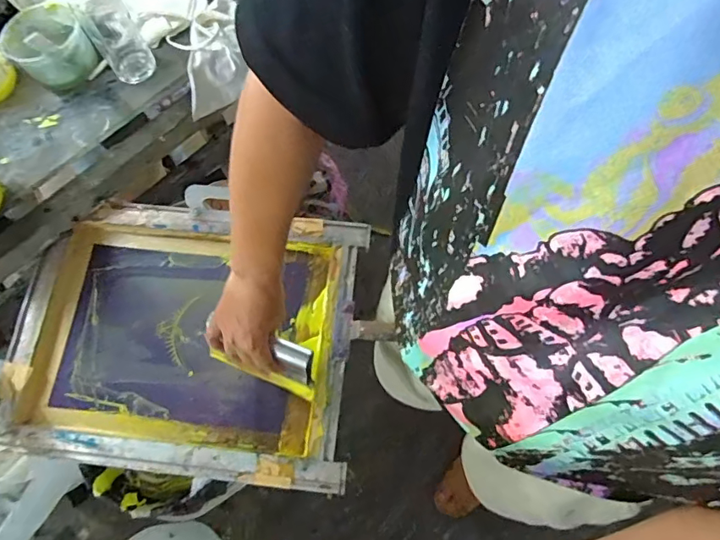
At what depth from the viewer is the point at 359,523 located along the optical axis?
3.993 ft

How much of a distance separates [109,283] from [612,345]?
703 millimetres

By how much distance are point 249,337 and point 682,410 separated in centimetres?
42.0

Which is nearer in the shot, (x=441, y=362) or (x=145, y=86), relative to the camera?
(x=441, y=362)

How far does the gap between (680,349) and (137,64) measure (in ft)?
2.500

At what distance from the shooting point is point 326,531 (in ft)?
3.950

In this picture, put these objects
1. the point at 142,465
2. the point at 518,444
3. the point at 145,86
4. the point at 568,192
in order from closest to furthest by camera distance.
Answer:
the point at 568,192 < the point at 518,444 < the point at 142,465 < the point at 145,86

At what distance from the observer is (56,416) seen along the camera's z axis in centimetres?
68.1

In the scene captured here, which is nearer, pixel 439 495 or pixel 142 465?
pixel 142 465

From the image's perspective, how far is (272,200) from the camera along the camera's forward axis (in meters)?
0.466

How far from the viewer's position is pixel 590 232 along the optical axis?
224mm

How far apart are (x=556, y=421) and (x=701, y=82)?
0.729ft

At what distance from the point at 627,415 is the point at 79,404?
69.0cm

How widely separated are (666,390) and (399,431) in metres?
1.138

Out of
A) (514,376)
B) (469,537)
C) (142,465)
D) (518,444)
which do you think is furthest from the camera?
(469,537)

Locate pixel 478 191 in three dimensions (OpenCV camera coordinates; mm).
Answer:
(61, -41, 263)

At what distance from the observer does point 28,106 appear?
746 millimetres

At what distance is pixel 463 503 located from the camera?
123.7cm

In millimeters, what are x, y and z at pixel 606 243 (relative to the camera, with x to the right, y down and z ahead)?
(106, -12, 221)

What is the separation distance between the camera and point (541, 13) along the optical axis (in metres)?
0.182

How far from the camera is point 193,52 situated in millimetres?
741

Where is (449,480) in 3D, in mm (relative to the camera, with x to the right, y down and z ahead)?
(224, 528, 1268)

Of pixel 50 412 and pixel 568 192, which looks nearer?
pixel 568 192
